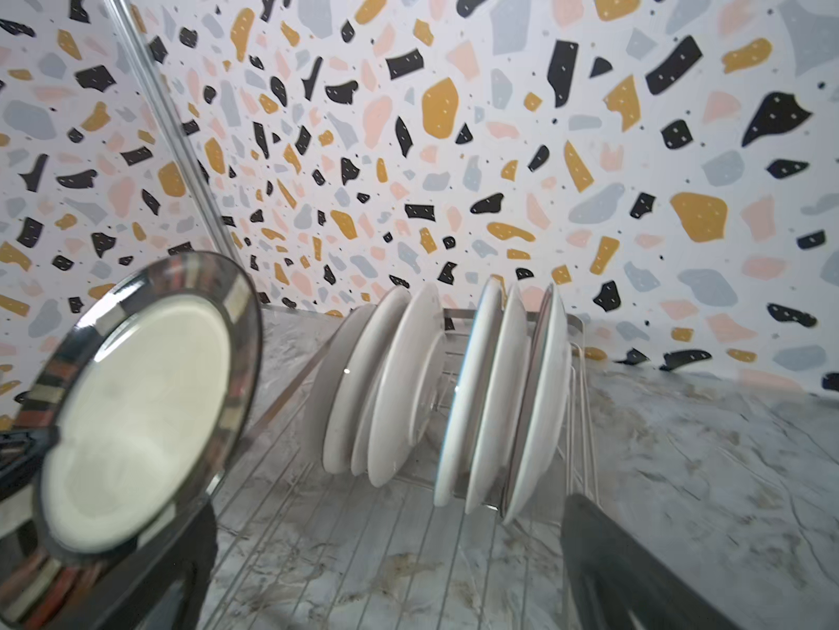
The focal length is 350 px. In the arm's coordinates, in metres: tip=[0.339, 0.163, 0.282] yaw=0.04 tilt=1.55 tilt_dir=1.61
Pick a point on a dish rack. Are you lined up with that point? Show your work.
Dish rack: at (340, 552)
Where the gripper would land if lowered straight down: below the image
Gap right in the image ≈ -0.099 m
Gap up in the image ≈ 0.148 m
Image right, in the arm's axes = (cos(yaw), sin(yaw)) = (cos(0.04), sin(0.04)) = (0.999, 0.040)
Image up, in the arm's axes = (-sin(yaw), cos(yaw)) = (-0.040, 0.999)
Move = gap right · image right + gap up · image up = -0.099 · (0.999, 0.040) + 0.148 · (-0.040, 0.999) = (-0.105, 0.144) m
New position = tip + move = (0.339, 0.163) + (-0.105, 0.144) = (0.234, 0.307) m
Distance to move = √((-0.105)² + 0.144²) = 0.178 m
Lined up (within 0.02 m)? 0.178 ≥ 0.02, so no
